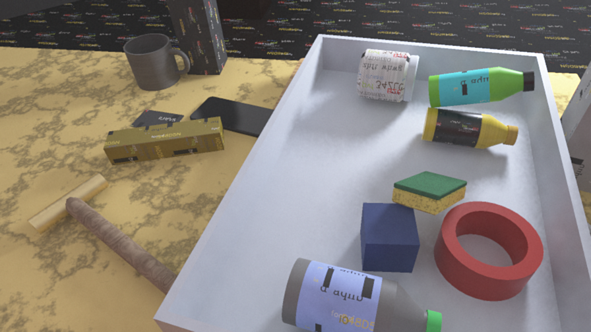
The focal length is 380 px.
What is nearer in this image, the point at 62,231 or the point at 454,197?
the point at 454,197

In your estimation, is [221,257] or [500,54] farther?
[500,54]

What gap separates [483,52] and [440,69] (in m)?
0.077

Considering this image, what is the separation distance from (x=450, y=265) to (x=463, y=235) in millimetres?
78

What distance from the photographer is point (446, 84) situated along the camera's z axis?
1.861ft

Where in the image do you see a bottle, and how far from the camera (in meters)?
(478,86), 0.548 meters

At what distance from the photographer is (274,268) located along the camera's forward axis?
47.6cm

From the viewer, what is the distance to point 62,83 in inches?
32.76

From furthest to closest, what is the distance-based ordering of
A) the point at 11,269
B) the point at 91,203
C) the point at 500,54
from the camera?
the point at 500,54 → the point at 91,203 → the point at 11,269

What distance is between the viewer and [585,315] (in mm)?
364

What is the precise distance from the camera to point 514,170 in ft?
1.870

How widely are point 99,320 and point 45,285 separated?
0.099m

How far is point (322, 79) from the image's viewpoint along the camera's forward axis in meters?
0.778

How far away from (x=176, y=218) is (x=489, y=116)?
1.603ft

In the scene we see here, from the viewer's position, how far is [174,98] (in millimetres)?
767

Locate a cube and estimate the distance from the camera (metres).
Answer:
[388,238], 0.428 metres

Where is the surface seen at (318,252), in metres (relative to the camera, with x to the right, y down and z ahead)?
(0.029, 0.110, 0.488)

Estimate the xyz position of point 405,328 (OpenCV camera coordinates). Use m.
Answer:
(0.104, 0.154, 0.362)

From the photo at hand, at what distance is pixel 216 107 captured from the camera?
0.721 metres

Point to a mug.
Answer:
[154,64]
